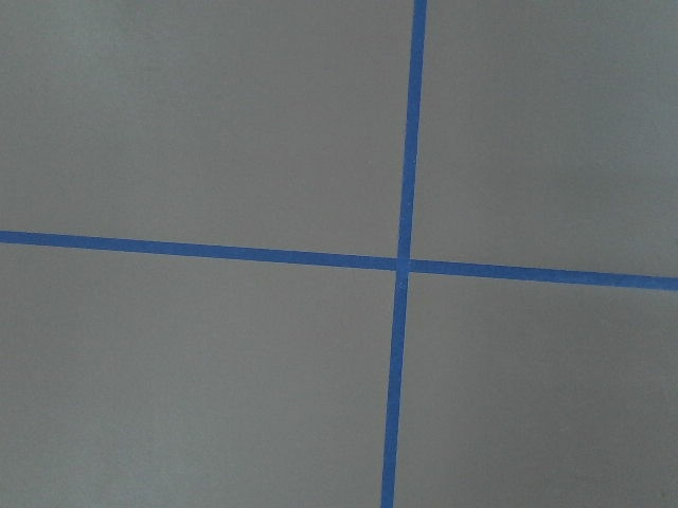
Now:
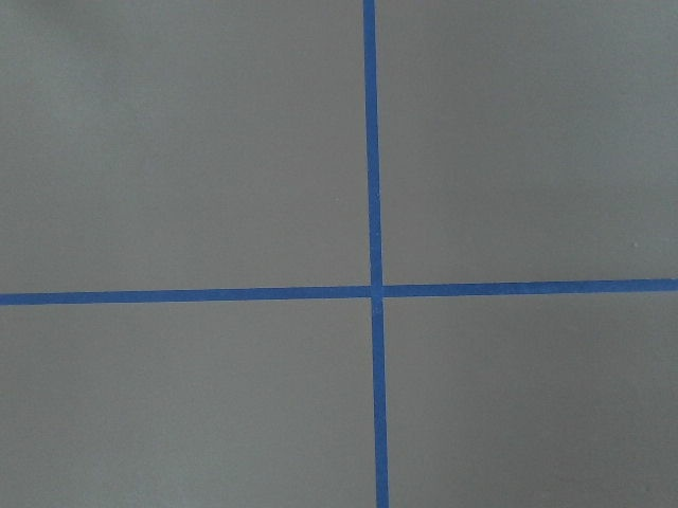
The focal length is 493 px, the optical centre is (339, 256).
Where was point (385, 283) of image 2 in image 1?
[412, 257]
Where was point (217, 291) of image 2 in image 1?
[232, 249]
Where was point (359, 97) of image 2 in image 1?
[404, 53]
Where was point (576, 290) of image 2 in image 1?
[614, 283]
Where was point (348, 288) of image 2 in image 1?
[372, 258]
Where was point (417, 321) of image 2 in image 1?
[443, 300]
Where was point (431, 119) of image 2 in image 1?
[480, 84]
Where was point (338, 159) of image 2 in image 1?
[375, 119]
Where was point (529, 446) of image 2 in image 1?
[545, 439]
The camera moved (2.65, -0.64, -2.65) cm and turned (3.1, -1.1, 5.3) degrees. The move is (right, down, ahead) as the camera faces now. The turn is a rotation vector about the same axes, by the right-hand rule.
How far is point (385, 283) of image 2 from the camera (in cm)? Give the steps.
Same point in image 1: (412, 257)
Lens distortion: small
Corrected for the turn = (412, 257) rotated by (-3.1, 1.1, -5.3) degrees = (423, 276)
Disparity in x = 423 - 385 = 38 px
Pixels from centre = 423 - 339 = 84 px
Depth = (focal length * move right - pixels from centre * move ahead) / disparity = (493 * 2.65 - 84 * (-2.65)) / 38 = (1306.45 - (-222.6)) / 38 = 1529.05 / 38 = 40.2 cm
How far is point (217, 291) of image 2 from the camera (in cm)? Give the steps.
Same point in image 1: (232, 249)
Lens distortion: small
Corrected for the turn = (232, 249) rotated by (-3.1, 1.1, -5.3) degrees = (243, 285)
Disparity in x = 243 - 217 = 26 px
Pixels from centre = 243 - 339 = -96 px
Depth = (focal length * move right - pixels from centre * move ahead) / disparity = (493 * 2.65 - (-96) * (-2.65)) / 26 = (1306.45 - 254.4) / 26 = 1052.05 / 26 = 40.5 cm
